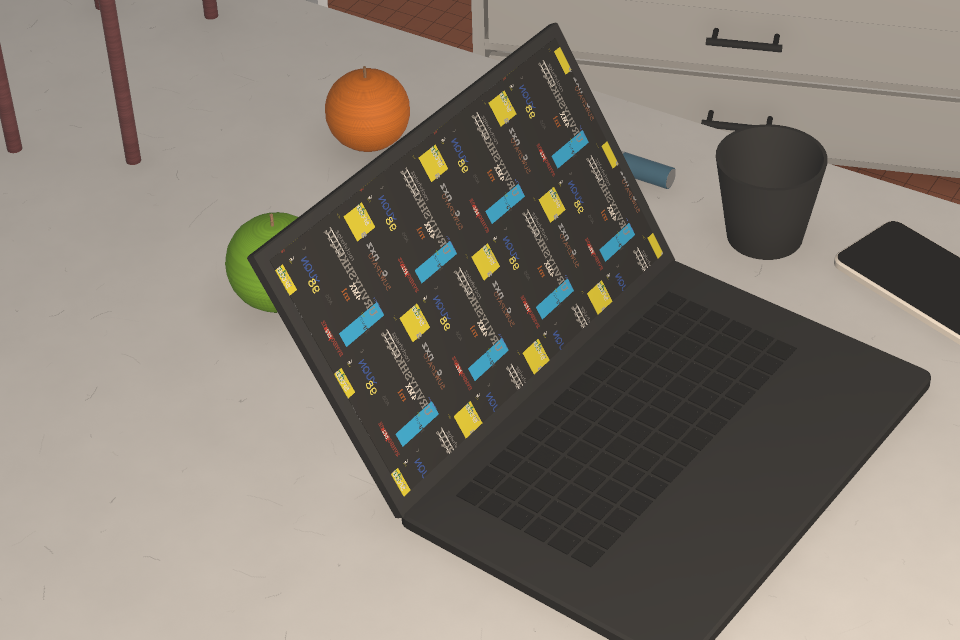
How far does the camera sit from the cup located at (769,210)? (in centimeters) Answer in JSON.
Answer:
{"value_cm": 154}
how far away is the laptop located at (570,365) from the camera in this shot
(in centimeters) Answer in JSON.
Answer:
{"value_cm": 148}
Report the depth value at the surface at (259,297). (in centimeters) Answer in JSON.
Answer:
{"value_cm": 152}
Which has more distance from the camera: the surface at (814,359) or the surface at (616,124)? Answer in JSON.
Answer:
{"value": "surface at (616,124)"}
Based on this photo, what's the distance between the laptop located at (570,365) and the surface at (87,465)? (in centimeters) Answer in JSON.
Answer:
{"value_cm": 35}
